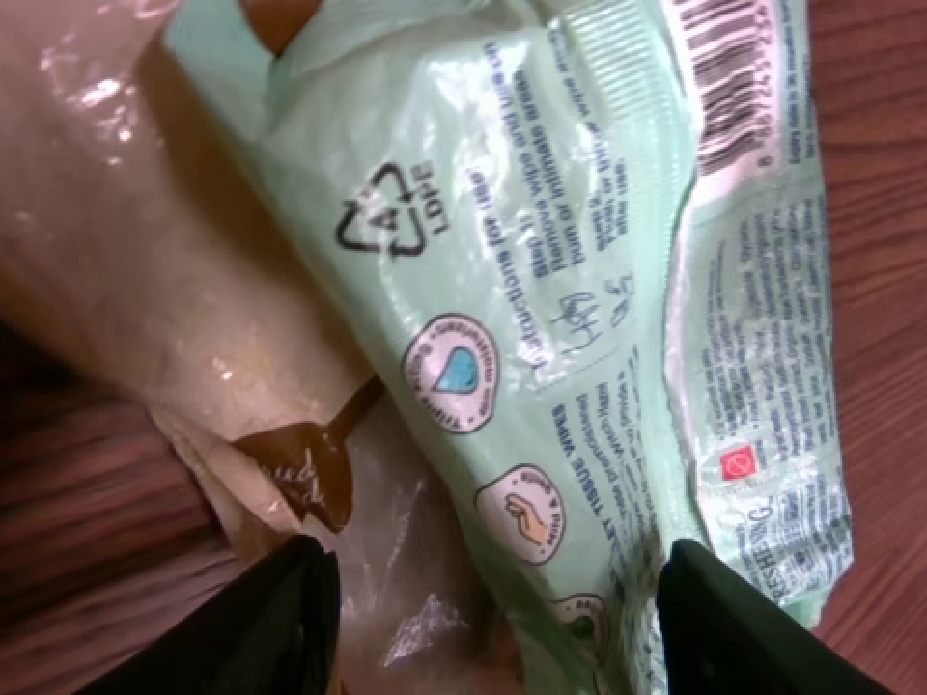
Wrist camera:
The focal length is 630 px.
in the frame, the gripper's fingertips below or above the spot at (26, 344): below
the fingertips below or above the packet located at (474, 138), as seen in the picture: below
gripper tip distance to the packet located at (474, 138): 6.4 centimeters
